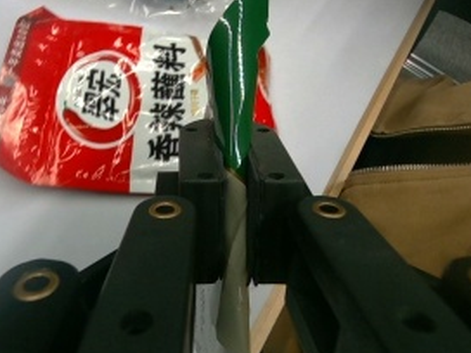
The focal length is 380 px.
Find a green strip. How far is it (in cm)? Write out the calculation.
Pixel: (238, 35)
Edge pixels: (210, 62), (256, 70)
Size in pixels = √((256 − 210)² + (70 − 62)²) = 47 px
Real size ≈ 1.2 cm
Depth = focal length × real size ÷ size in pixels = 380 × 1.2 ÷ 47 = 9.7 cm
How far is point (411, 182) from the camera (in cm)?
27.3
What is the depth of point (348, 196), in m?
0.293
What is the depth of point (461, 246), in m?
0.269
